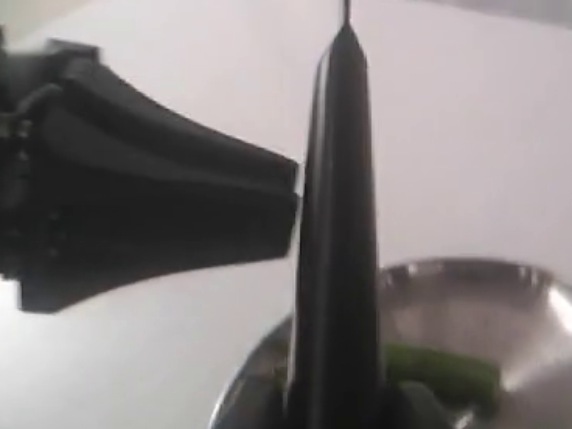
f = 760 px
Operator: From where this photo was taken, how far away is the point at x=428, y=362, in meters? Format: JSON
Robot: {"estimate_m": 0.430}
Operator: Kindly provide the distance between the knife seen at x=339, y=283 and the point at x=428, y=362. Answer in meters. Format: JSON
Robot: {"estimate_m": 0.332}
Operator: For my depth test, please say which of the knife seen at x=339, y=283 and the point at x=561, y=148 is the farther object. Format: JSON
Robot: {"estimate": "point at x=561, y=148"}
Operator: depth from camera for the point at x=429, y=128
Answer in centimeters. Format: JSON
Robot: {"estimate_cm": 63.9}
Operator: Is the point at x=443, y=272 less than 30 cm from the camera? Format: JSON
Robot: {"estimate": false}
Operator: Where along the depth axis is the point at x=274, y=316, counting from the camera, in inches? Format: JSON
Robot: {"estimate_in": 20.4}
